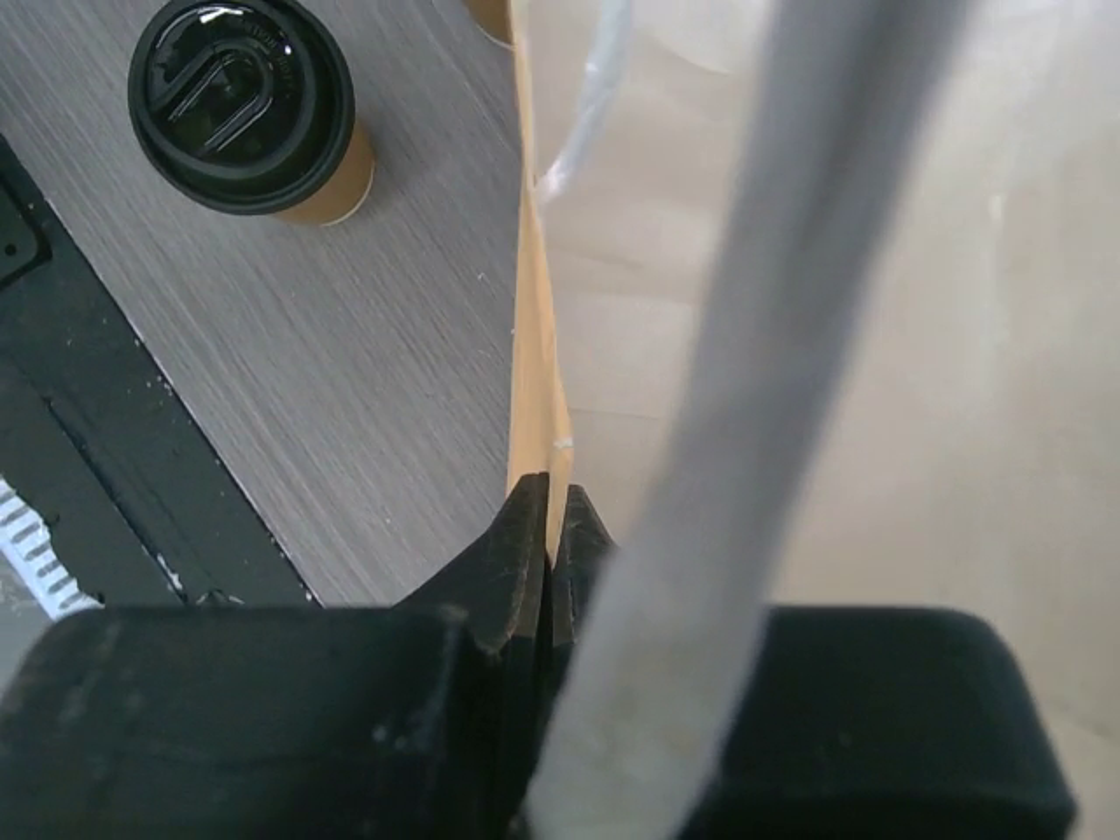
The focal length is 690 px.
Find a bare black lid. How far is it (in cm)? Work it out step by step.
Location: (238, 86)
Opposite edges: (130, 106), (352, 106)
Size in pixels = 352 − 130 = 222 px
Actual size ≈ 8.3 cm
Depth = focal length × actual size / size in pixels = 690 × 8.3 / 222 = 25.8 cm
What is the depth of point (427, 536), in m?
0.38
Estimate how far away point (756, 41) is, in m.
0.35
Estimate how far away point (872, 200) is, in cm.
35.9
